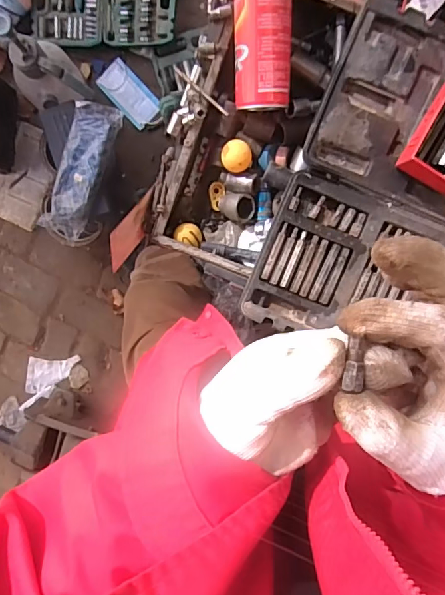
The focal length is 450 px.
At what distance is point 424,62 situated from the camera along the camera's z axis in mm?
546

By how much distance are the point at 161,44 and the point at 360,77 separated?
833 millimetres

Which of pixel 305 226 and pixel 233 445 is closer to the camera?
pixel 233 445

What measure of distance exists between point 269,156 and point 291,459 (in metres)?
0.44

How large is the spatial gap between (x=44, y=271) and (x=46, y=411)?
15.91 inches

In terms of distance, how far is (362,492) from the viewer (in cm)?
28.2

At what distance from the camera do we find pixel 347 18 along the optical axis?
569 millimetres

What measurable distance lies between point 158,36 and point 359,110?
2.809 ft

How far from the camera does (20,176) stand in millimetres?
1305

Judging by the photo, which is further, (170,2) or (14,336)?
(14,336)

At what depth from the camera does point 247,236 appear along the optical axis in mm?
623

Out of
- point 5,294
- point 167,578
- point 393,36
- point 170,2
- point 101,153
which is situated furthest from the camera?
point 5,294

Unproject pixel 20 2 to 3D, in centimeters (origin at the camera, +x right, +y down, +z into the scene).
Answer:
(-52.1, -75.1, 122.2)

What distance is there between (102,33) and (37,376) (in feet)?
3.12

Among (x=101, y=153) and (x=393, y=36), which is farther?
(x=101, y=153)

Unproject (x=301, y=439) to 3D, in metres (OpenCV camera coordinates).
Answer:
(0.048, 0.087, 0.267)

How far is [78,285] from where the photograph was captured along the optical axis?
1.31m

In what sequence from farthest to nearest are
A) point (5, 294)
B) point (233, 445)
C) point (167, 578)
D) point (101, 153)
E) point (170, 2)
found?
point (5, 294)
point (170, 2)
point (101, 153)
point (233, 445)
point (167, 578)

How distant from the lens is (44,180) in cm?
130.8

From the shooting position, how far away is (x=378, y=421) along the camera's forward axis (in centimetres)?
21.5

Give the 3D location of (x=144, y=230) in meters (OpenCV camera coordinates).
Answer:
(-0.104, -0.086, 0.605)

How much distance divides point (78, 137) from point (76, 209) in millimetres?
162

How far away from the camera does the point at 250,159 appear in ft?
1.92
